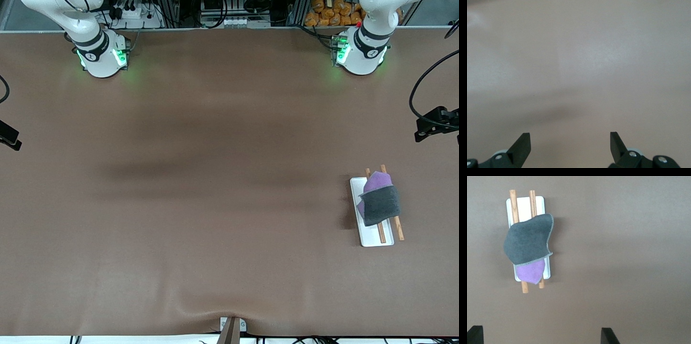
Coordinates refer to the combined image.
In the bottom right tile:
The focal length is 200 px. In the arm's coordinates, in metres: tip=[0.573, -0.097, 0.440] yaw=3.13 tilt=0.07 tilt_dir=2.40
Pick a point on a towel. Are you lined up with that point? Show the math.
Towel: at (528, 241)
Going straight down, the gripper lands at: (543, 269)
Offset right in the picture ≈ -0.033 m
Offset up in the picture ≈ 0.070 m
Picture right, in the arm's axes = (cos(yaw), sin(yaw)) = (cos(3.13), sin(3.13)) = (-1.000, 0.012)
Picture up, in the arm's axes = (-sin(yaw), cos(yaw)) = (-0.012, -1.000)
Move = offset right * picture right + offset up * picture up = -0.033 * (-1.000, 0.012) + 0.070 * (-0.012, -1.000) = (0.032, -0.070) m
Target = tip + move = (0.573, -0.097) + (0.032, -0.070) = (0.605, -0.167) m
Distance to move = sqrt(0.032^2 + (-0.070)^2) = 0.077 m
Lined up (within 0.02 m)? 0.077 >= 0.02, so no
